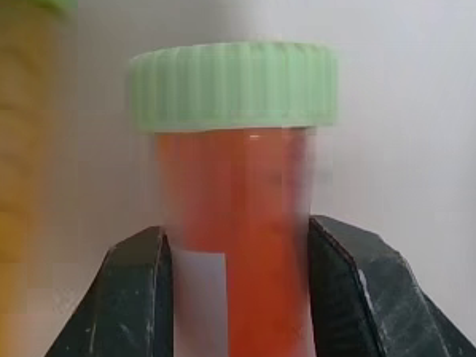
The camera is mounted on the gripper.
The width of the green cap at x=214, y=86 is 1 cm.
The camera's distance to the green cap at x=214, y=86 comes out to 9 cm.
